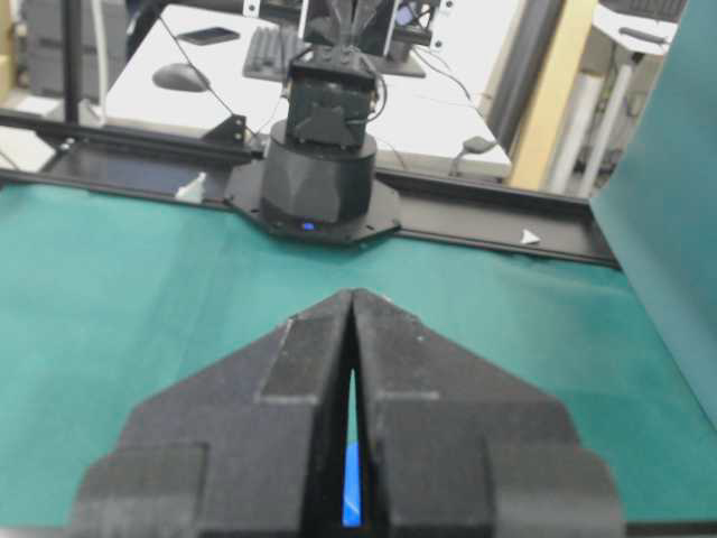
Has the spot at pixel column 549, row 319 got more than 90 centimeters of space between it and the camera? (yes/no) no
Has the spot at pixel column 81, row 251 got more than 32 centimeters of space between it and the camera? (yes/no) yes
Has the spot at pixel column 538, row 279 got more than 200 centimeters of space between it and the camera? (yes/no) no
Has the spot at pixel column 528, row 349 got more than 100 centimeters of space between it and the camera? (yes/no) no
Has the spot at pixel column 272, row 288 got more than 38 centimeters of space between it and the camera? (yes/no) yes
Has the spot at pixel column 59, row 276 got more than 40 centimeters of space between it and the camera? (yes/no) yes
